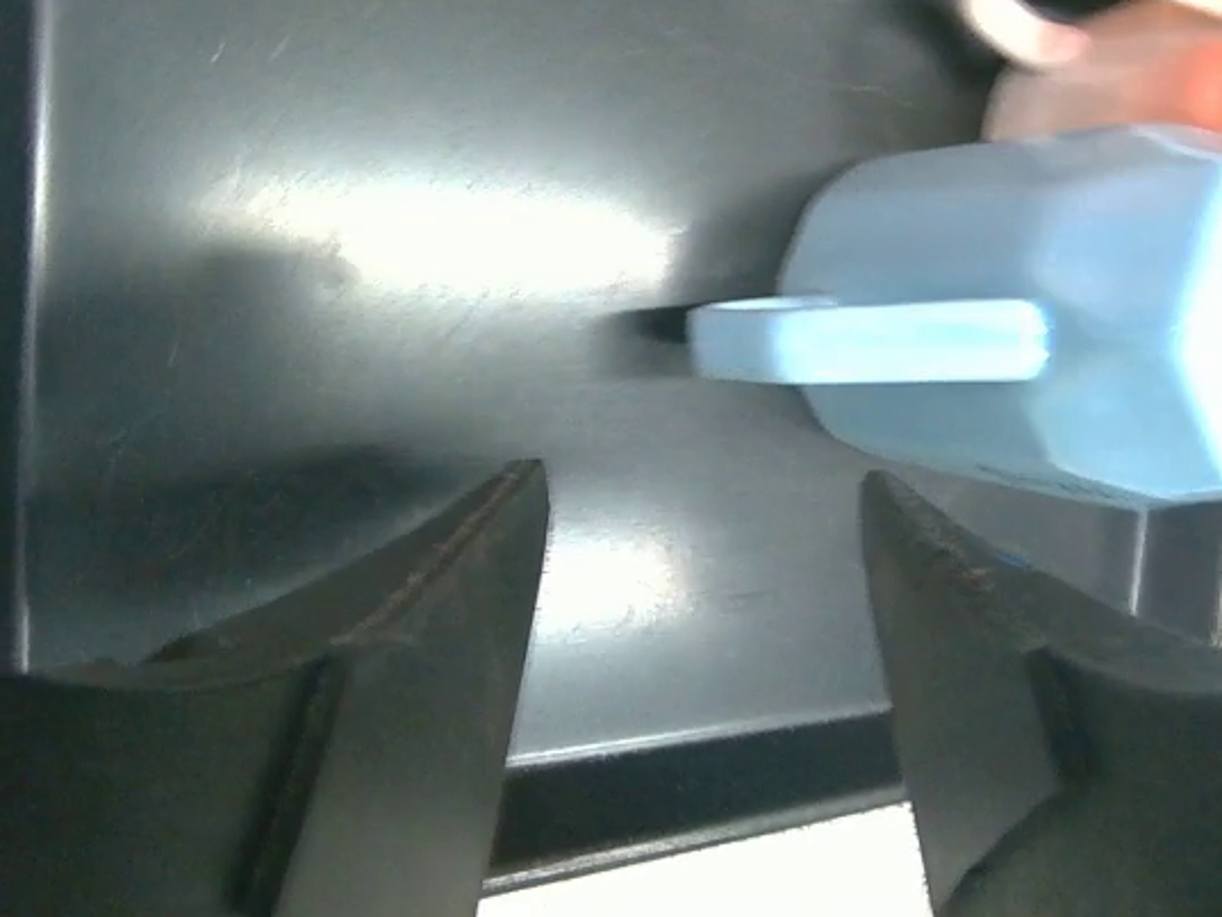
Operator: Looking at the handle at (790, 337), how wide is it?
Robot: 1.4 centimetres
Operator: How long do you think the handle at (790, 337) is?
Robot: 7.3 centimetres
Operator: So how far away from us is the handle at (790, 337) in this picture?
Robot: 17.1 centimetres
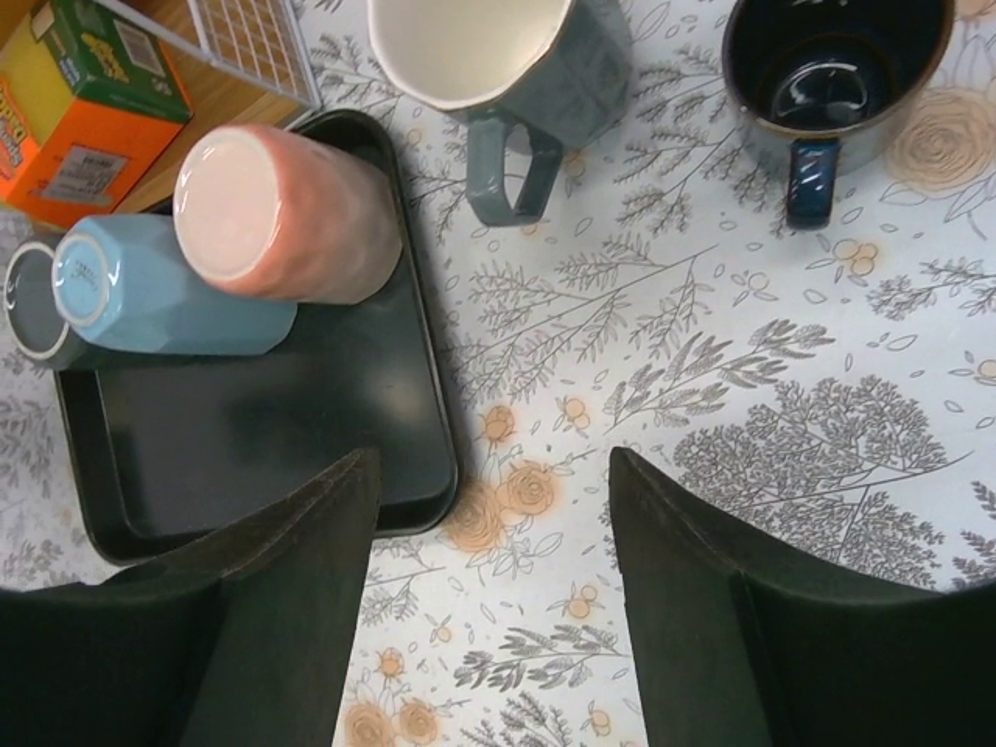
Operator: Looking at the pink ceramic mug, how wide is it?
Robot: 7.8 centimetres
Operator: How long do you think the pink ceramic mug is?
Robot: 11.1 centimetres
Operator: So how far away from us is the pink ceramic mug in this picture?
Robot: 27.7 centimetres
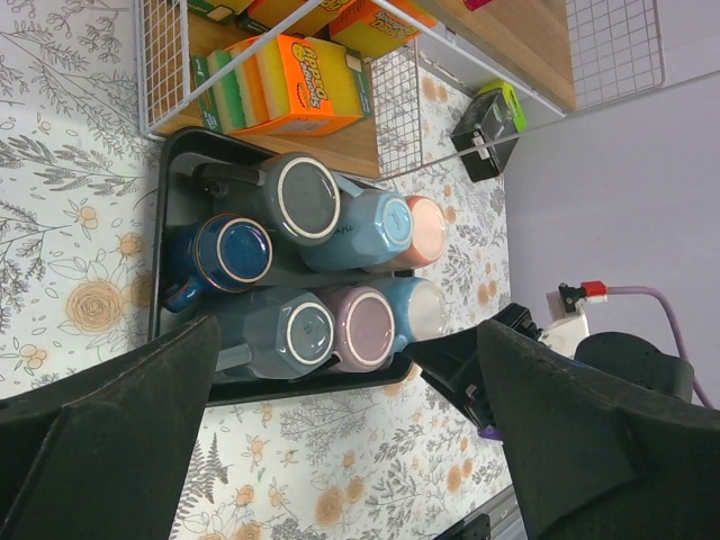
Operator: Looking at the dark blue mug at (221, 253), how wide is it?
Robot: 5.6 centimetres
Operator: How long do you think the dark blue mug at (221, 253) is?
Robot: 8.7 centimetres
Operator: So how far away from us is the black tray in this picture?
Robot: 39.0 centimetres
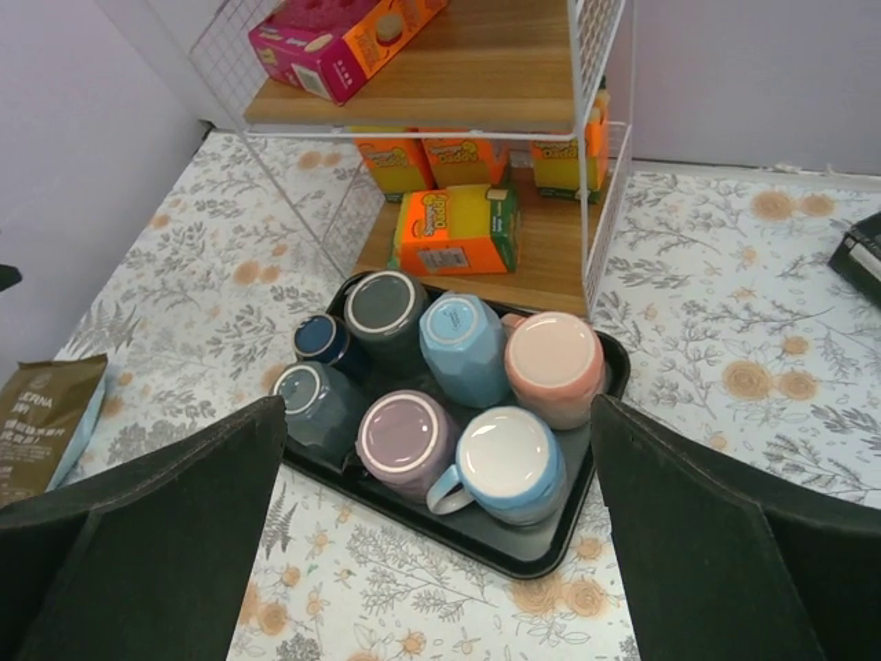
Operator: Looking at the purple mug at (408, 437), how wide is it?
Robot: 8.4 centimetres
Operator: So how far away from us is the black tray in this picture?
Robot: 47.4 centimetres
